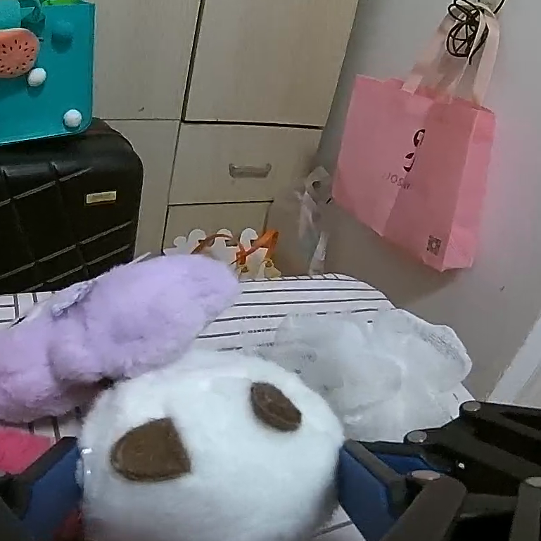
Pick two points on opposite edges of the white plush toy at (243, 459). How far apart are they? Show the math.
Actual size ≈ 7.2 cm
Edge pixels: (82, 483), (341, 446)
Size in the image = √((341 - 82)² + (483 - 446)²) = 262 px
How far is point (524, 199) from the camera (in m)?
0.650
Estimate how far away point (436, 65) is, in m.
0.738
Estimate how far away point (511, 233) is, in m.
0.683
